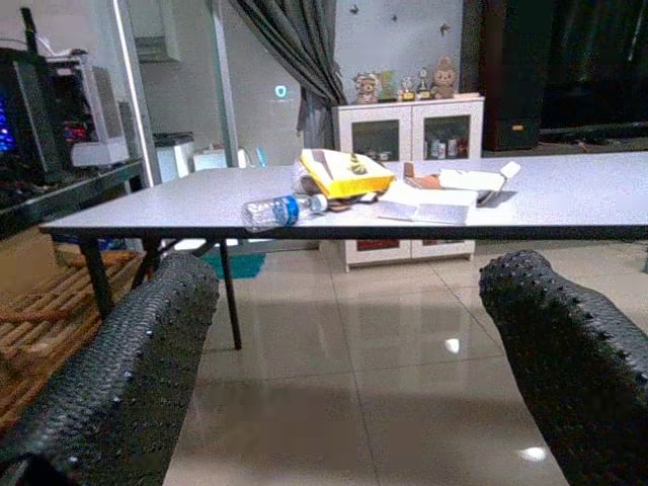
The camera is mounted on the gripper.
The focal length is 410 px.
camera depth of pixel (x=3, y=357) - 82 centimeters
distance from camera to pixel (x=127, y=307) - 7 centimeters
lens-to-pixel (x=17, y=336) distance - 88 centimeters
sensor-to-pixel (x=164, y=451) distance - 7 centimeters
